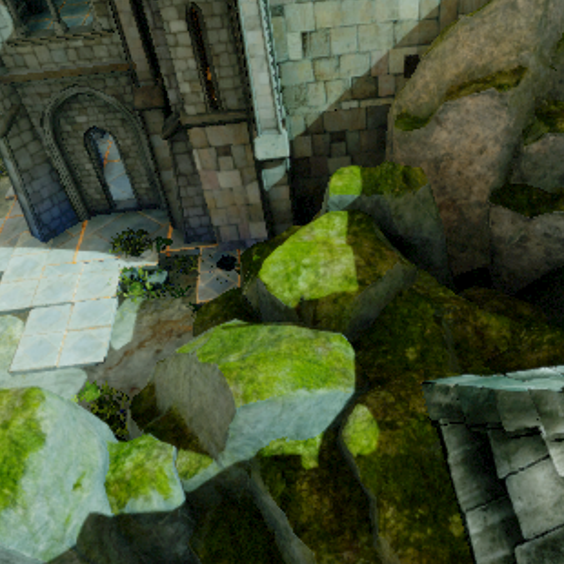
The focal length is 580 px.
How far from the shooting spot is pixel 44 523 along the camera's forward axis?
7.46 m

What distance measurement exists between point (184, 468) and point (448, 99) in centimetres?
840

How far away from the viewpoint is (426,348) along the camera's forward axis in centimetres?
947

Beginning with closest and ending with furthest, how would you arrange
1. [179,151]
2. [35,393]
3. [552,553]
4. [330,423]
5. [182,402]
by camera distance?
[552,553] → [35,393] → [330,423] → [182,402] → [179,151]

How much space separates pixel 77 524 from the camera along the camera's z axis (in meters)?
7.69

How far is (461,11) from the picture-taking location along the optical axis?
1282 cm

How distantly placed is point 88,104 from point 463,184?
35.1ft

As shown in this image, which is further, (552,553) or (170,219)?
(170,219)

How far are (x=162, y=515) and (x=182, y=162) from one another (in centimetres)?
985

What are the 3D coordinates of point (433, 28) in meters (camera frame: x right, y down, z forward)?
(3.53, -5.82, 13.06)

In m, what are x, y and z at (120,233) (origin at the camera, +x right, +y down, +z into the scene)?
(-4.85, -1.48, 18.48)

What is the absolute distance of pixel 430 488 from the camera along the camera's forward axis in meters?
7.74

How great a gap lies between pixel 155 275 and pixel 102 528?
9.58 m

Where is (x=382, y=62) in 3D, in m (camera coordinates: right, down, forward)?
(2.44, -5.18, 13.59)

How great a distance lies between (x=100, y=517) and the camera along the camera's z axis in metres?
8.08

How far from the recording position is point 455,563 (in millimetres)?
7176

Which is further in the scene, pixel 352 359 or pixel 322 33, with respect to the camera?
pixel 322 33

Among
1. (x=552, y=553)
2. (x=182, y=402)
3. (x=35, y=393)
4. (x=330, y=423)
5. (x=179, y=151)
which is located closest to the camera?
(x=552, y=553)

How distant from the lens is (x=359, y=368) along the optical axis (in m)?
9.07

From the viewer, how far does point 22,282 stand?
57.1 ft

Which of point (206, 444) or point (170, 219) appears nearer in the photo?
point (206, 444)

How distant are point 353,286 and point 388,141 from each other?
4.55m

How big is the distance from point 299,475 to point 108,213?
13.3 metres
